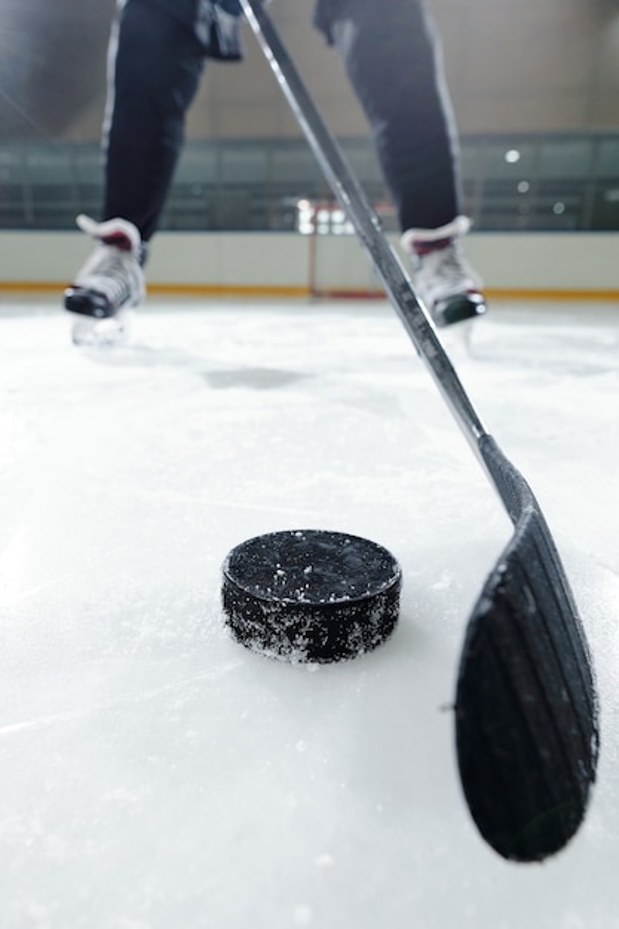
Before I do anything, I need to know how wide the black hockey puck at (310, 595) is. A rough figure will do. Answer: Looks like 0.08 meters.
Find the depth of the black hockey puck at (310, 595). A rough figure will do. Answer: 0.36 meters from the camera.
